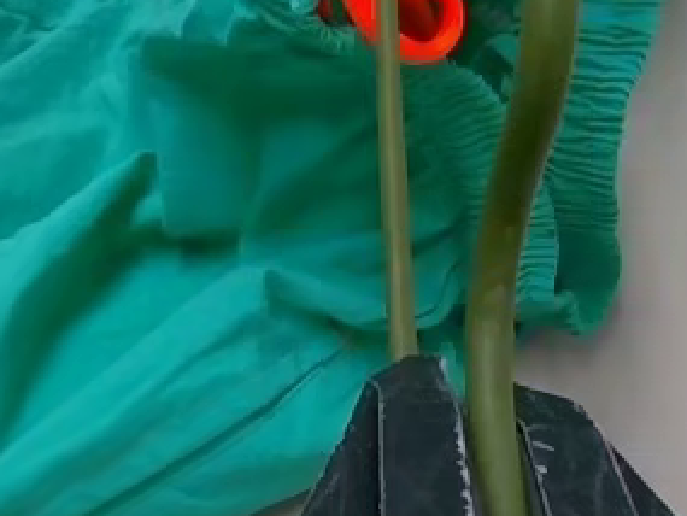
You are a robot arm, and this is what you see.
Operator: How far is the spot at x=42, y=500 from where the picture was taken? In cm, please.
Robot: It's 20.6 centimeters away.
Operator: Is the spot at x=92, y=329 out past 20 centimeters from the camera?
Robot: Yes
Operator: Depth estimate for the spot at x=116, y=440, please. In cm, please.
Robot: Roughly 20.9 centimeters from the viewpoint.
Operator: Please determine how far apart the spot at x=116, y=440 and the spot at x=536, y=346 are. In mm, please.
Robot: Roughly 122 millimeters in a straight line.
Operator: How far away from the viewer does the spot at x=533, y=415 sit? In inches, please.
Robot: The camera is 3.0 inches from the spot at x=533, y=415.
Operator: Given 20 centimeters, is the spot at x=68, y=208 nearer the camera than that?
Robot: No
